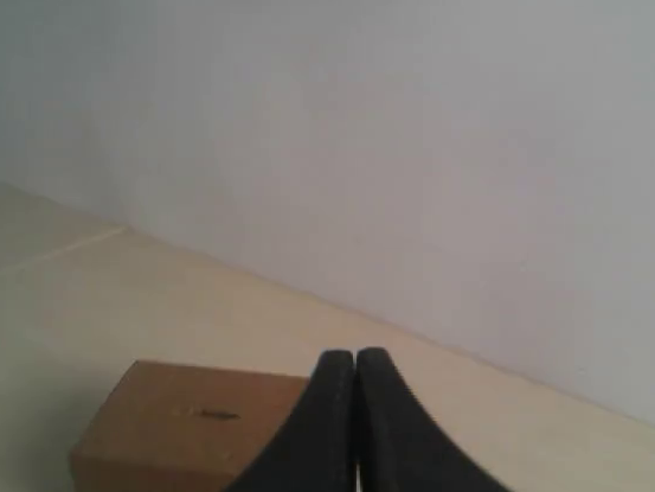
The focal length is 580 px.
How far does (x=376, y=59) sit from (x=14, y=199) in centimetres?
83.6

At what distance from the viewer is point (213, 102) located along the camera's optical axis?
886 millimetres

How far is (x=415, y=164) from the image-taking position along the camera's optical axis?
2.437 feet

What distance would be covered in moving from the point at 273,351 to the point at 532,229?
0.368 m

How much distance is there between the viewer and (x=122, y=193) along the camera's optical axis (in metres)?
1.098

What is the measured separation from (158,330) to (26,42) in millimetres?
633

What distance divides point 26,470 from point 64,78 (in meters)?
0.717

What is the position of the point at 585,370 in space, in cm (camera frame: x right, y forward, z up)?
(31.6, 71.4, -15.2)

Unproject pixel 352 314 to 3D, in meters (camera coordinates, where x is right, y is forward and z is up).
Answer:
(0.037, 0.877, -0.103)

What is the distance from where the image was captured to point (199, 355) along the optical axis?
771 millimetres

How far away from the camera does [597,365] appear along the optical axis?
0.702m

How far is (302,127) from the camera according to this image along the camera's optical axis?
816mm

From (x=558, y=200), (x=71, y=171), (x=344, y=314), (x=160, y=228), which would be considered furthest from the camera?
(x=71, y=171)

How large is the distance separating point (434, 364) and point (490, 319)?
9.6 cm

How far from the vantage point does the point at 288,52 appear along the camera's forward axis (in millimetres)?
784

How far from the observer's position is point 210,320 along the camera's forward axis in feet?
2.772

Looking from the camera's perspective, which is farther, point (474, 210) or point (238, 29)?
point (238, 29)

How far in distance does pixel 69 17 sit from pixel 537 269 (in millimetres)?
850

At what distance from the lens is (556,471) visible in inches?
24.38

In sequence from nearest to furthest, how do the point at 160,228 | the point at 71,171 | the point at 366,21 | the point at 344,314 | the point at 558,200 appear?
the point at 558,200 < the point at 366,21 < the point at 344,314 < the point at 160,228 < the point at 71,171

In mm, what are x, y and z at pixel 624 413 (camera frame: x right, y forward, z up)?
(357, 703, -200)

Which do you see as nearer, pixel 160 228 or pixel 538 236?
pixel 538 236
